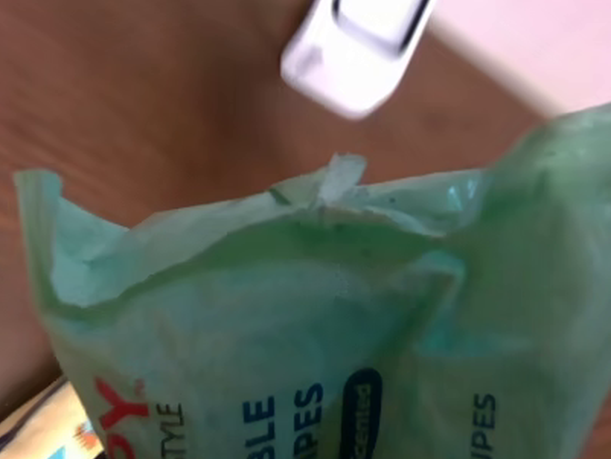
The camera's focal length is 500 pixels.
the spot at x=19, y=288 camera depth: 30.3 cm
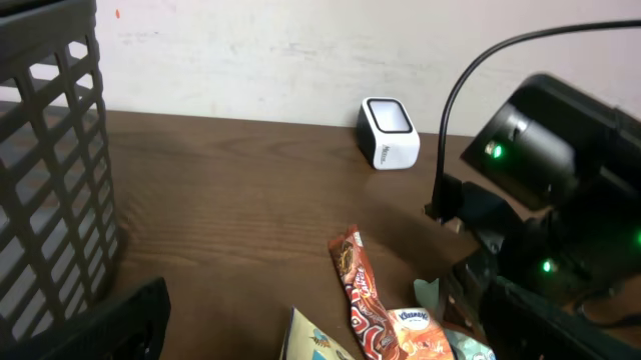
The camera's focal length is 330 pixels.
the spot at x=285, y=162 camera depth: 54.1 cm
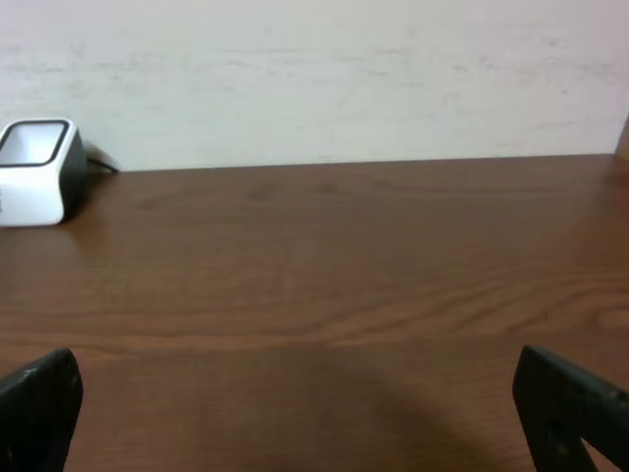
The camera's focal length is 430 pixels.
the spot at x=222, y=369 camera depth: 29.4 cm
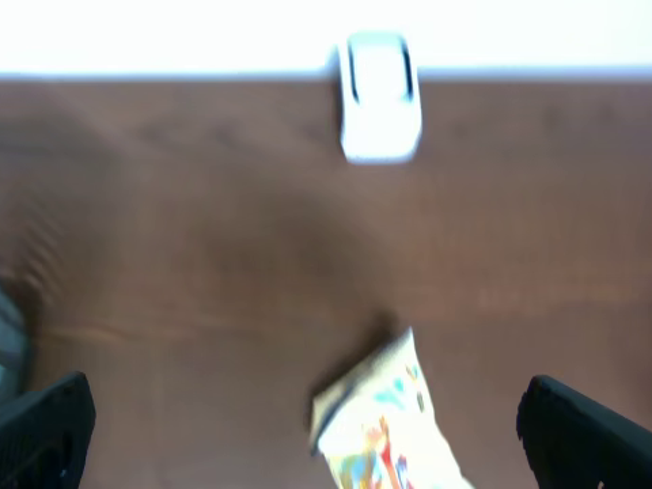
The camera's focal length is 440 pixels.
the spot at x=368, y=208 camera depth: 50.7 cm
